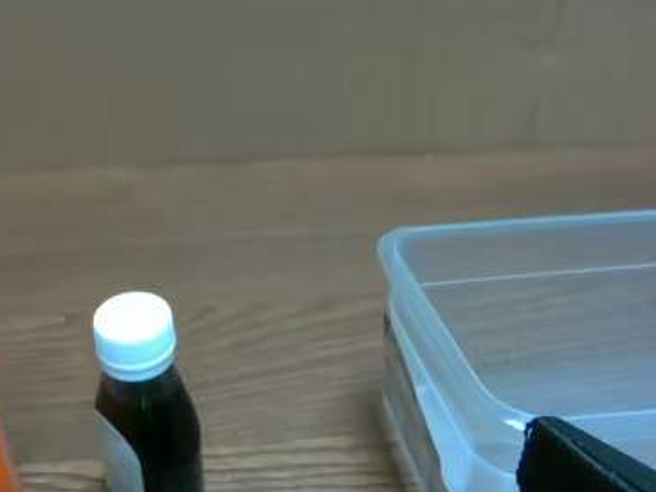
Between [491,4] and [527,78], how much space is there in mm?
91

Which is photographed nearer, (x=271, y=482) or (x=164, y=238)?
(x=271, y=482)

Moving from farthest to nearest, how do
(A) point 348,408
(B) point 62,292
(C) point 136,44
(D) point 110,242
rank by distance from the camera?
(C) point 136,44, (D) point 110,242, (B) point 62,292, (A) point 348,408

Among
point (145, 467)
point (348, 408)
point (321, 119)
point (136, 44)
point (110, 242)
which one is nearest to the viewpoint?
point (145, 467)

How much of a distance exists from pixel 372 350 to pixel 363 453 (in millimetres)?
79

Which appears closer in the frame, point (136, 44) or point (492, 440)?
point (492, 440)

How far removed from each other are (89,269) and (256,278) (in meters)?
0.127

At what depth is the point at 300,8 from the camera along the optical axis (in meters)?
0.551

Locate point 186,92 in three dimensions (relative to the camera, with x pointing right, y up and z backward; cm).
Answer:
(-14.0, 15.2, -56.4)

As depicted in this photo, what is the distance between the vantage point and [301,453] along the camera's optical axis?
0.300 metres

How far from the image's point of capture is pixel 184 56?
0.546 m

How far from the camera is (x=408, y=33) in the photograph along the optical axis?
1.932ft

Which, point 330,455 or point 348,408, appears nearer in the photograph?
point 330,455

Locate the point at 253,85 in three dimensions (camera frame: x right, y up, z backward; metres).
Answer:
(-0.075, 0.160, -0.576)

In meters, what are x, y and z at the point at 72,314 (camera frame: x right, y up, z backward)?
(-0.171, -0.046, -0.375)

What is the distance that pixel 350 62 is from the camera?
589 mm

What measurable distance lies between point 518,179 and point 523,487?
53.5 cm

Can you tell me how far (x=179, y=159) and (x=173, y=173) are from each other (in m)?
0.027

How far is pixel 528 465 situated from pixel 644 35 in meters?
0.670

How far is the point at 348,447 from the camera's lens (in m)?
0.306

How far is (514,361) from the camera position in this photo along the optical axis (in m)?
0.365

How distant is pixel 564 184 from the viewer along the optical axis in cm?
60.2

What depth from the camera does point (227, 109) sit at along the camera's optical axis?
0.582 m
